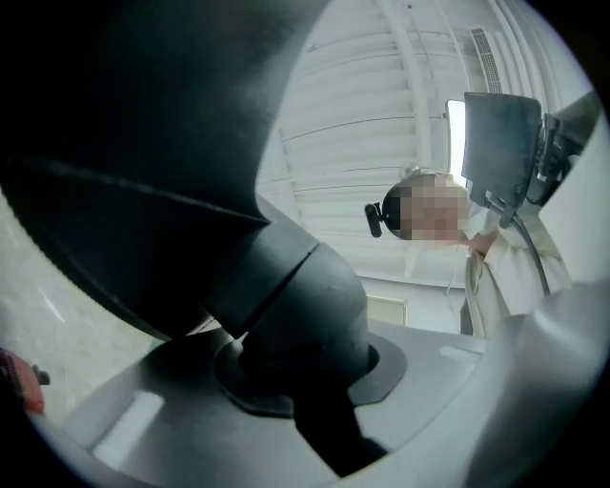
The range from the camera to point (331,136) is one hundred forty-five centimetres.
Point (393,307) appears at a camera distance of one hundred eighty-three centimetres.
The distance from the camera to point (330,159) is one hundred sixty-one centimetres.
